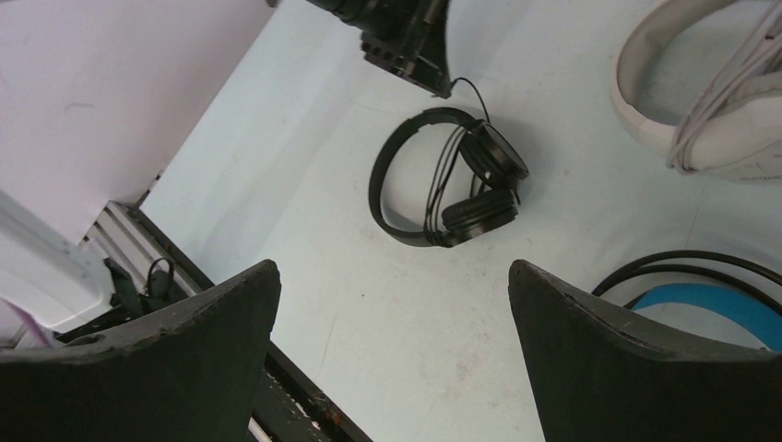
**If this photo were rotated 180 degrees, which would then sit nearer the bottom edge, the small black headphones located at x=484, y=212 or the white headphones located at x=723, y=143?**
The white headphones

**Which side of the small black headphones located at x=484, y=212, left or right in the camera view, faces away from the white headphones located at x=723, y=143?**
Left

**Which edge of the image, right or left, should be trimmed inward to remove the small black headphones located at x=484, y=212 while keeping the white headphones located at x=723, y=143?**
Left

